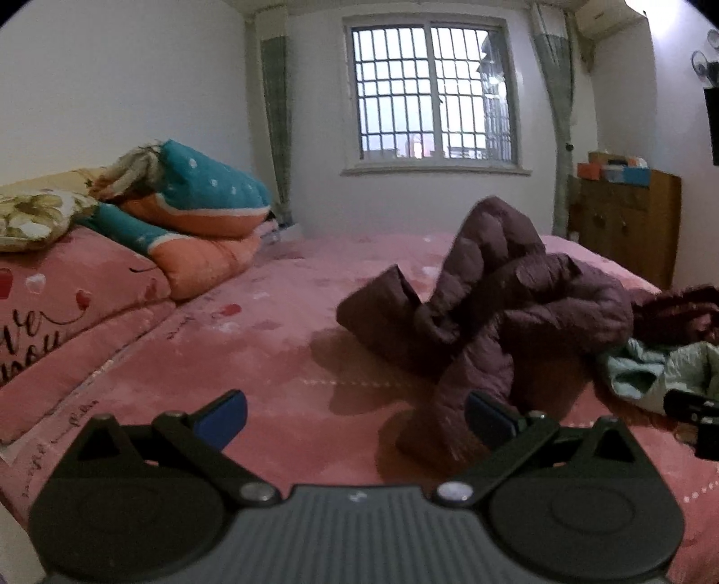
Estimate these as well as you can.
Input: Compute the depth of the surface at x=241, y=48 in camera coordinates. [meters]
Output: Depth: 1.908 m.
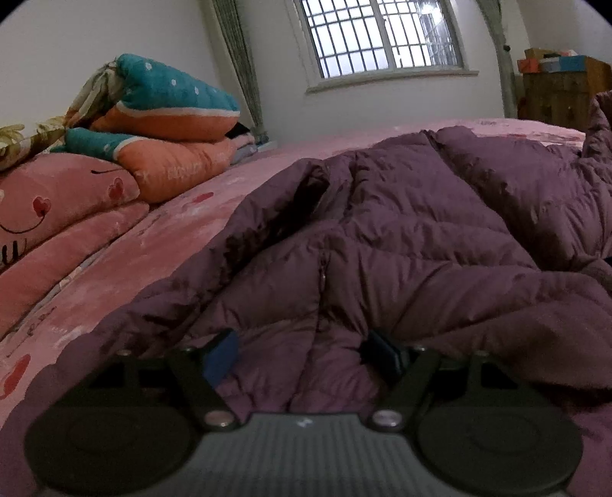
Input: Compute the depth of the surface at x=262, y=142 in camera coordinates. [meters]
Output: Depth: 2.323 m.
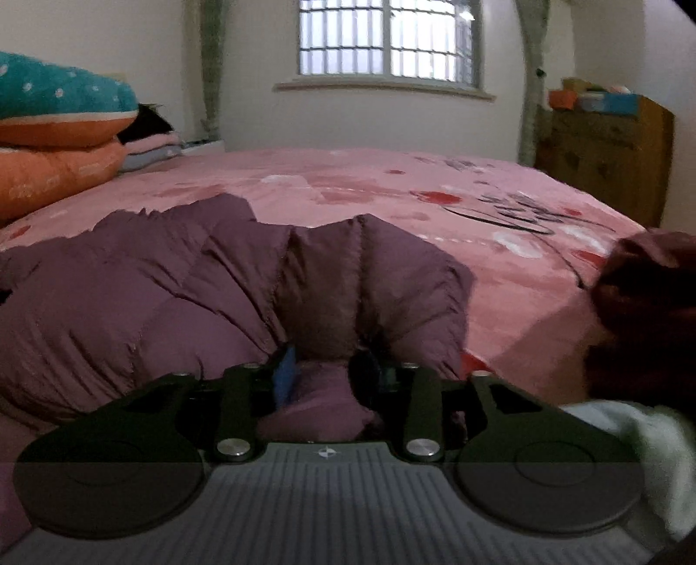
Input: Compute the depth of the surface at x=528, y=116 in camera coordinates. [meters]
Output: Depth: 1.866 m.
